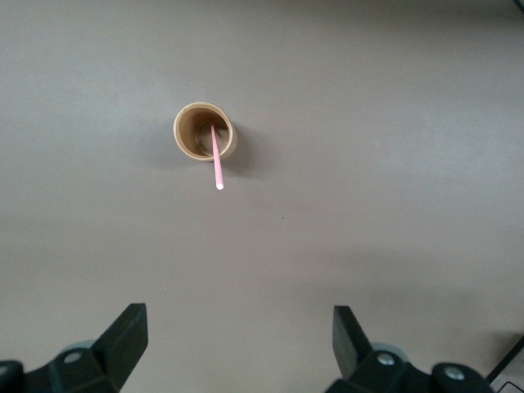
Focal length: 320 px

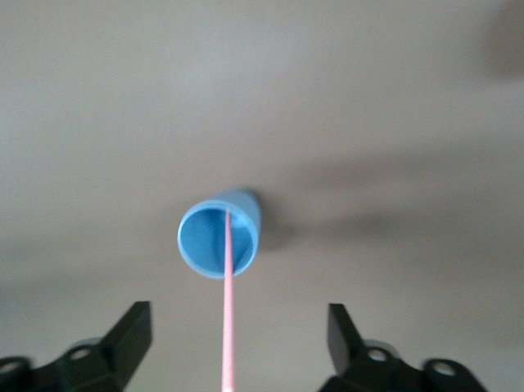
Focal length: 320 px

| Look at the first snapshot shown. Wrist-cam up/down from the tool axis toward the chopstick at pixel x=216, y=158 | Up. |
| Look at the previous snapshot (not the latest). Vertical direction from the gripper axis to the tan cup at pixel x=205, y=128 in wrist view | Up. |
